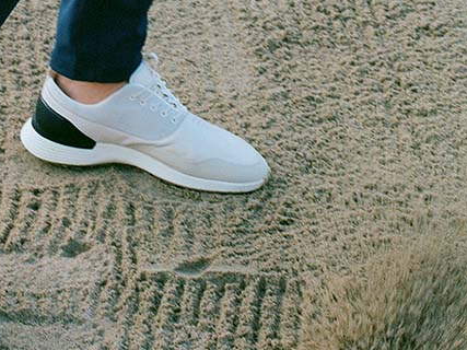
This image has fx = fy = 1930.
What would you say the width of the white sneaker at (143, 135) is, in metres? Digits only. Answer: 0.12
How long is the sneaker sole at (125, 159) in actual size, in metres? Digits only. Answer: 0.27
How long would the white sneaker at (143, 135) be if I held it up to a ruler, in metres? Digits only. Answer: 0.27
